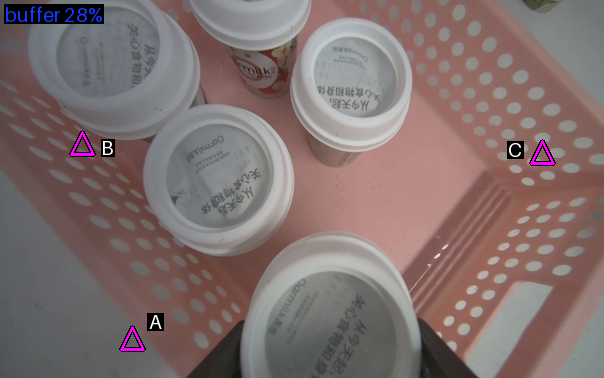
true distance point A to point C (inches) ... 13
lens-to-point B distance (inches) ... 6
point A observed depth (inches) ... 6
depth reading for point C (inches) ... 6
